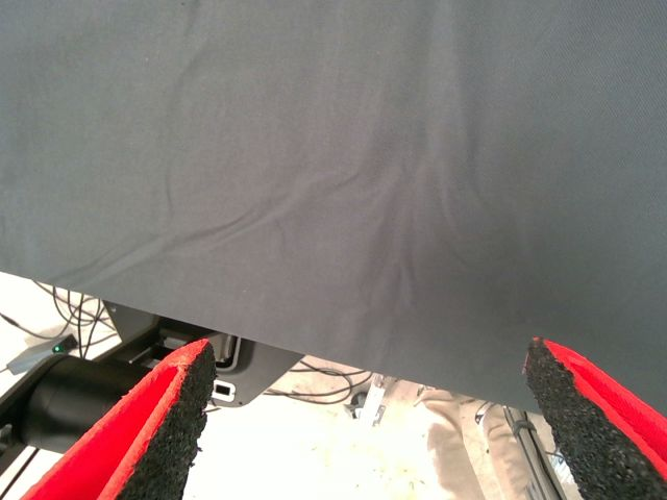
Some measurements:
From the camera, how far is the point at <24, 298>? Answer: Depth: 159.0 centimeters.
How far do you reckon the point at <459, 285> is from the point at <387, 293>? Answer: About 4.8 centimeters.
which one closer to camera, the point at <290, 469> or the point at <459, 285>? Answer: The point at <459, 285> is closest.
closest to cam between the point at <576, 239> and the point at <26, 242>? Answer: The point at <576, 239> sits closer.
